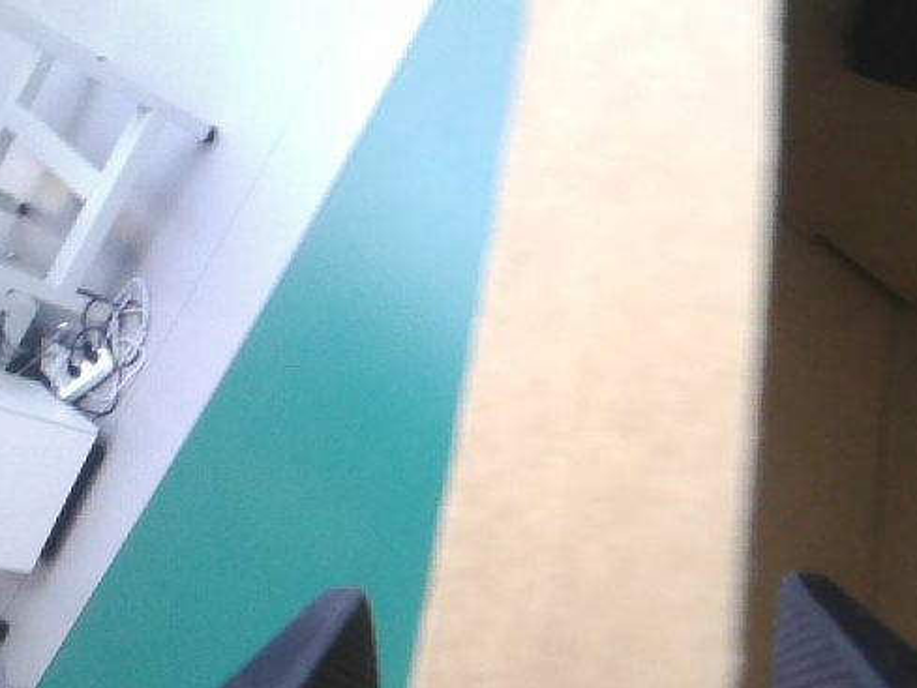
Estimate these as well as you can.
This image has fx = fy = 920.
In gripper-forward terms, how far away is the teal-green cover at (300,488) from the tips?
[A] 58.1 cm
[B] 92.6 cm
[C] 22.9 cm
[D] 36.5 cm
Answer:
D
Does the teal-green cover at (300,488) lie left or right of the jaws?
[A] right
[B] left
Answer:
B
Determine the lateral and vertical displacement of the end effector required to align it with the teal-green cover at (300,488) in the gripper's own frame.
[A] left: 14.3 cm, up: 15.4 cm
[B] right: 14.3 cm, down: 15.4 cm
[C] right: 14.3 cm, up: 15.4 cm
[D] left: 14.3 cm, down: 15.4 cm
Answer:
D
